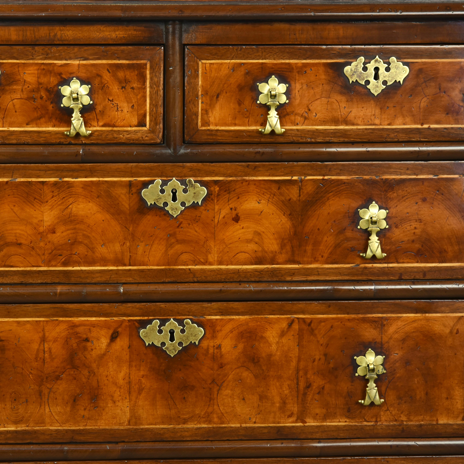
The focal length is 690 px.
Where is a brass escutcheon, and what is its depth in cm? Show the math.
Pixel: (376, 73)
Edges: (343, 71), (409, 71)
Apparent size = 409 - 343 = 66 px
Real size ≈ 8.2 cm
Depth = focal length × real size / apparent size = 690 × 8.2 / 66 = 85.7 cm
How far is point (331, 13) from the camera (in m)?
0.844
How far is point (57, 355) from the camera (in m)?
0.877
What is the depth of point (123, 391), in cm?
88.2
